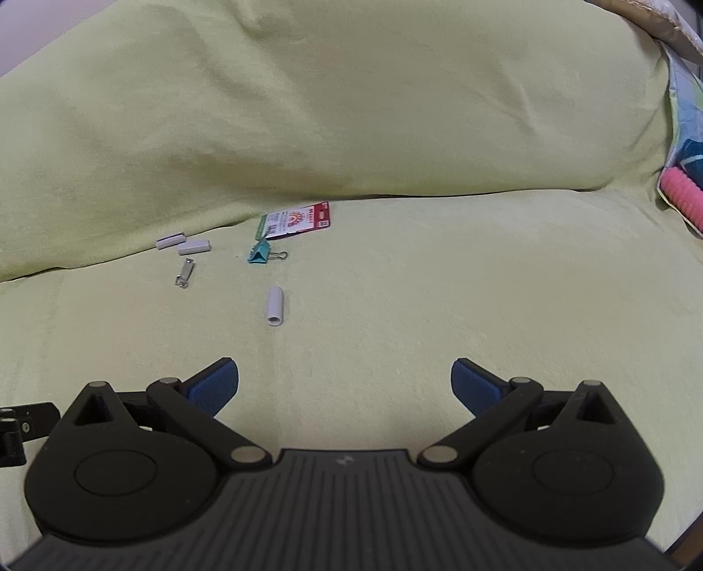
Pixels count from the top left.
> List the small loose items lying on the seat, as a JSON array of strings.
["pale grey tube-shaped piece", "pale grey tube-shaped piece", "pale grey tube-shaped piece", "teal binder clip", "small silver metal item", "red and white printed packet"]
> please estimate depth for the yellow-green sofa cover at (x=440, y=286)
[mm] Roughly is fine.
342
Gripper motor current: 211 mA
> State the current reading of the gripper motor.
211 mA
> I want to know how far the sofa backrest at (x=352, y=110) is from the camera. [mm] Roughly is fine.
402
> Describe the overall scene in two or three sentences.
The camera looks past a dark two-fingered gripper with blue pads at a sofa draped in pale yellow-green fabric. A few small items lie on the left side of the seat near the backrest, while the rest of the seat is mostly empty. Some colourful fabric is partly visible at the right edge.
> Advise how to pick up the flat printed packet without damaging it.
Pinch it gently by one edge.
